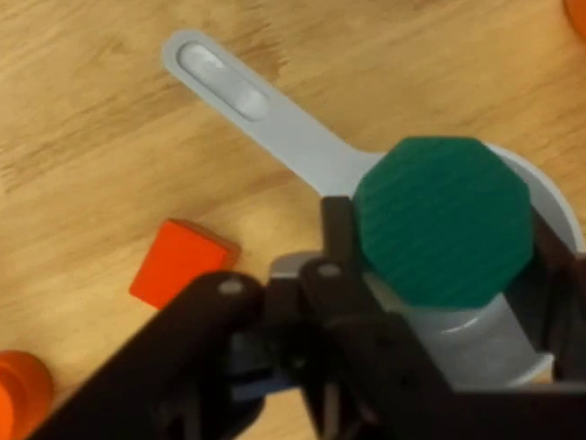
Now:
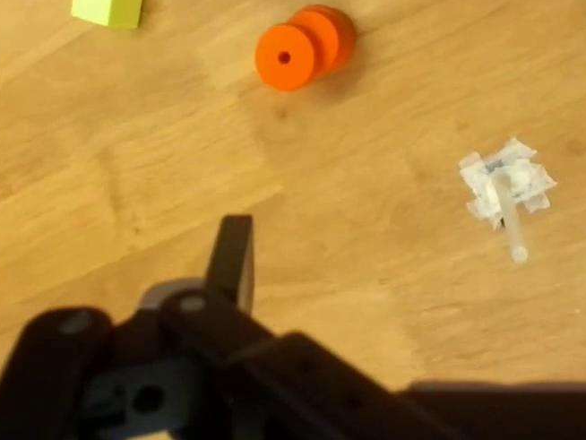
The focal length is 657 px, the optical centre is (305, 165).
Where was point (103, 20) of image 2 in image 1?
out of view
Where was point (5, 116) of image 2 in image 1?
out of view
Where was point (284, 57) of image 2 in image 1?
out of view
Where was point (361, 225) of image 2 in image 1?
out of view
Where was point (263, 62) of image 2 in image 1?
out of view
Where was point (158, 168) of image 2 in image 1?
out of view
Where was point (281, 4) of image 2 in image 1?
out of view
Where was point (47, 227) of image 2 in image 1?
out of view
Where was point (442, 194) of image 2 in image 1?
out of view
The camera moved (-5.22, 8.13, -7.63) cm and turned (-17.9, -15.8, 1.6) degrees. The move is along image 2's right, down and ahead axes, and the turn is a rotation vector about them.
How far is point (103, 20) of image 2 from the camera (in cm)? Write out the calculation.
Match in image 1: out of view, so can't triangulate
Estimated depth ≈ 41.1 cm
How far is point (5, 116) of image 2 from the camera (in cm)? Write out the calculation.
Match in image 1: out of view, so can't triangulate
Estimated depth ≈ 48.6 cm
